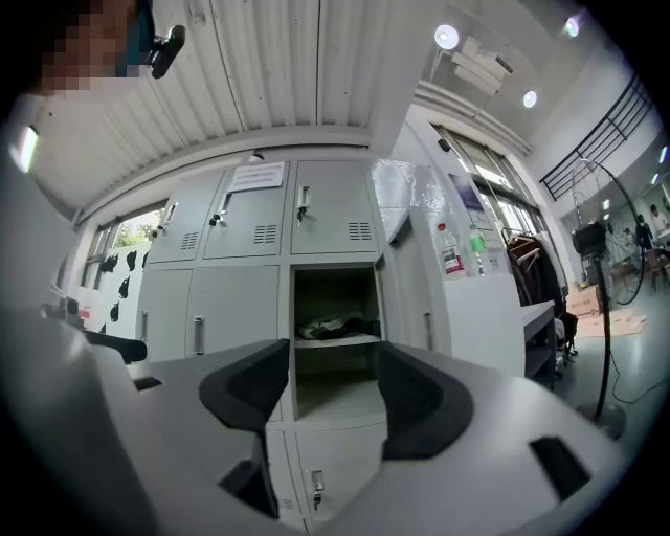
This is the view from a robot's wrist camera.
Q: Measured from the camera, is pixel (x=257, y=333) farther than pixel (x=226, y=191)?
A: No
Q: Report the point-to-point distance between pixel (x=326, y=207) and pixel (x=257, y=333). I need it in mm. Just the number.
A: 428
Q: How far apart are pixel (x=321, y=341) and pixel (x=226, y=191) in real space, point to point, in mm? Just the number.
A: 637
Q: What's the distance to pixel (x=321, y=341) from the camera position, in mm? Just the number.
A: 407
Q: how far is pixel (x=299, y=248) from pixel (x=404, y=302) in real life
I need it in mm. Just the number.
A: 313
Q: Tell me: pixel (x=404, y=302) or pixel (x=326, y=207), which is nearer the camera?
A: pixel (x=404, y=302)
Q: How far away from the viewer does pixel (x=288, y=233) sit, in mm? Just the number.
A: 464
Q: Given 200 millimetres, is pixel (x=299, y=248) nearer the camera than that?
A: No
